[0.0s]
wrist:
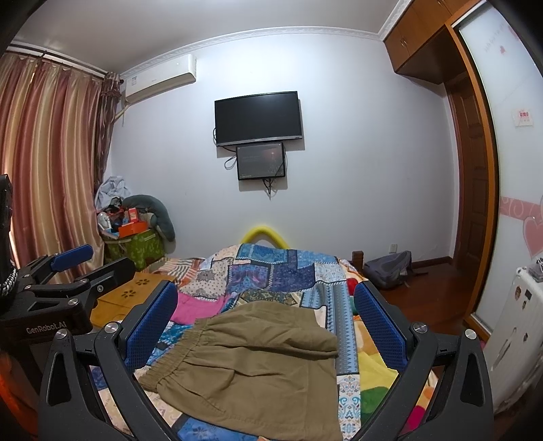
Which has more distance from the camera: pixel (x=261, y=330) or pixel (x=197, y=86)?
Pixel (x=197, y=86)
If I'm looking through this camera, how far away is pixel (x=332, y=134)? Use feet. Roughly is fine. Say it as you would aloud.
Five feet
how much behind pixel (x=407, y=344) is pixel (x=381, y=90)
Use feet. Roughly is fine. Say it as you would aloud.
Five feet
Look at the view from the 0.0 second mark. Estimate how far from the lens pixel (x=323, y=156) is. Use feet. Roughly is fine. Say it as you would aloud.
Five feet
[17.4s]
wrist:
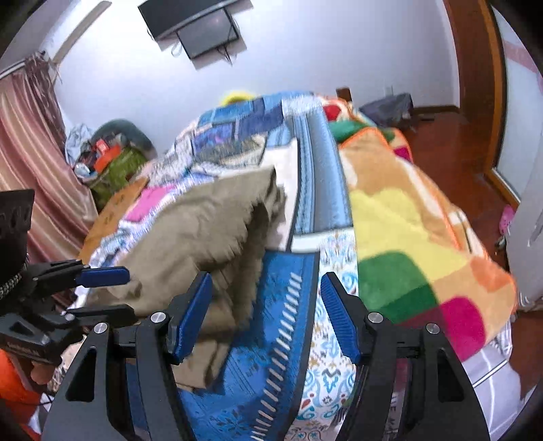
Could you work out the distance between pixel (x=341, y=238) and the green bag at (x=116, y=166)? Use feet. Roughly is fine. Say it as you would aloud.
Six feet
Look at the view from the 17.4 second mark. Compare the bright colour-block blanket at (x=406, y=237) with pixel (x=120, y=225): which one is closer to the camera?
The bright colour-block blanket at (x=406, y=237)
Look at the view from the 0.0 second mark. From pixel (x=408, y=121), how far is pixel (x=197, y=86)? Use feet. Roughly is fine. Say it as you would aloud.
Seven feet
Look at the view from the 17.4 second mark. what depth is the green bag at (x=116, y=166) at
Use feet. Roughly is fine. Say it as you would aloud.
Four feet
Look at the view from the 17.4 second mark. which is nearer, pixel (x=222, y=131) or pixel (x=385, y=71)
Pixel (x=222, y=131)
